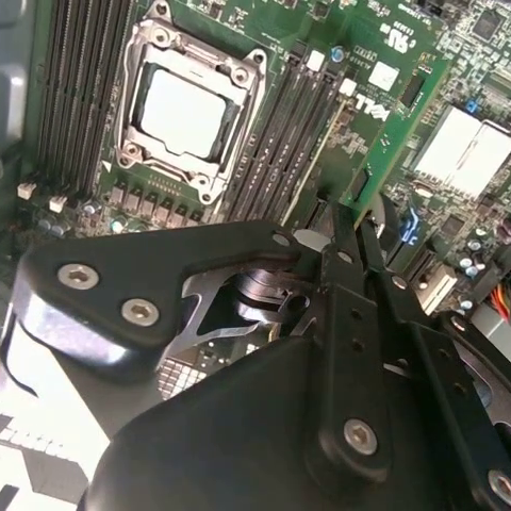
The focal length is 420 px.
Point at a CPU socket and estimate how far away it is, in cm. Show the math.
Position in the image: (192, 98)
Endpoints: (124, 75), (248, 132)
Size in pixels = √((248 - 124)² + (132 - 75)²) = 136 px
Physical size ≈ 7.6 cm
Distance from the camera = focal length · physical size / size in pixels = 420 · 7.6 / 136 = 23.5 cm
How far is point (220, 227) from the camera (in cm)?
10.9
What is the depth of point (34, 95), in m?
0.251
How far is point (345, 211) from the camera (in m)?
0.167
